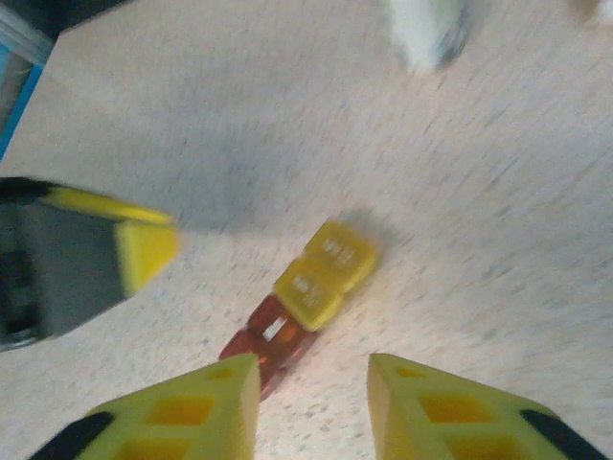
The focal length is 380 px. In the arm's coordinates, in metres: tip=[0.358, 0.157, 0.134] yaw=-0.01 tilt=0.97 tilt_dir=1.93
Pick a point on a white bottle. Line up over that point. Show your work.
White bottle: at (428, 28)
Where the gripper would land: (426, 385)
Gap right in the image ~ 0.037 m
Gap up in the image ~ 0.201 m
Image right, in the arm's axes = (cos(yaw), sin(yaw)) = (cos(-0.01), sin(-0.01)) = (1.000, -0.010)
Image up, in the arm's axes = (-sin(yaw), cos(yaw)) = (0.010, 1.000)
Move = gap right * image right + gap up * image up = 0.037 * (1.000, -0.010) + 0.201 * (0.010, 1.000) = (0.039, 0.201) m
New position = tip + move = (0.358, 0.157) + (0.039, 0.201) = (0.397, 0.358) m
Distance to move = sqrt(0.039**2 + 0.201**2) = 0.205 m
Lined up before moving (within 0.02 m)? 0.205 >= 0.02, so no
